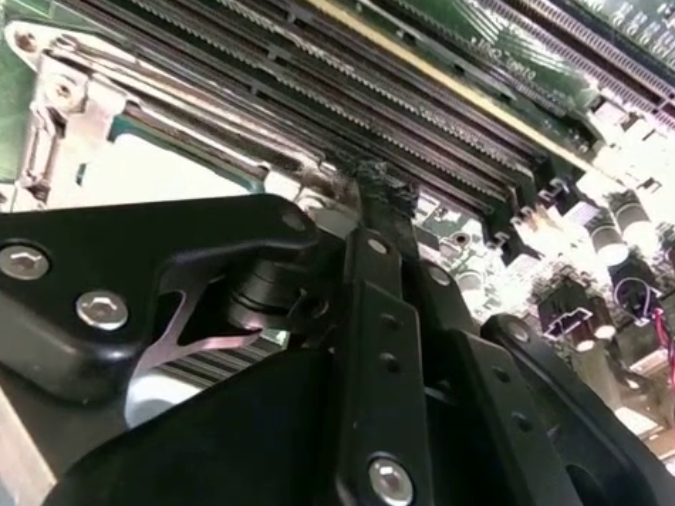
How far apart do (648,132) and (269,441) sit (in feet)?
0.396

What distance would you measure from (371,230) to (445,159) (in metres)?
0.032

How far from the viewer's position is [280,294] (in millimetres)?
111

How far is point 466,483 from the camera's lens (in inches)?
3.02

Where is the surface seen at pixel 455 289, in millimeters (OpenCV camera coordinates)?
(26, 8, 125)

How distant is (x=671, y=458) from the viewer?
17.1cm

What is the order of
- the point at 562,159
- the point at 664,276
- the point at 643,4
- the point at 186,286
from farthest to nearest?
the point at 664,276, the point at 562,159, the point at 643,4, the point at 186,286

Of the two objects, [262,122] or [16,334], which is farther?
[262,122]

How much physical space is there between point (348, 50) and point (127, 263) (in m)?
0.074

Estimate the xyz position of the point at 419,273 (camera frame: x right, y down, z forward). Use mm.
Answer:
(18, 4, 124)

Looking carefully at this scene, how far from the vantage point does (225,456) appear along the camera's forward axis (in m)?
0.065

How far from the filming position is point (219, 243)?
96 mm

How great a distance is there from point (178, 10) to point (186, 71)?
1.5 centimetres

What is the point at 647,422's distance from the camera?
0.174 m

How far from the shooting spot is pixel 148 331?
0.074m

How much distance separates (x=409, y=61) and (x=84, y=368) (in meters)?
0.094

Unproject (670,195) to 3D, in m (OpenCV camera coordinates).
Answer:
(0.089, -0.015, 0.151)

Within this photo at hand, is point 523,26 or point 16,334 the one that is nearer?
point 16,334

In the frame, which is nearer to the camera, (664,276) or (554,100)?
(554,100)

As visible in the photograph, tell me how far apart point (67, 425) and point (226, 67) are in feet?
0.298

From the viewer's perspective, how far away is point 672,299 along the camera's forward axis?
17.3 cm

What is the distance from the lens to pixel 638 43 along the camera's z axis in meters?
0.124

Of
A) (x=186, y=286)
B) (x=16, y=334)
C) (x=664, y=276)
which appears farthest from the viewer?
(x=664, y=276)
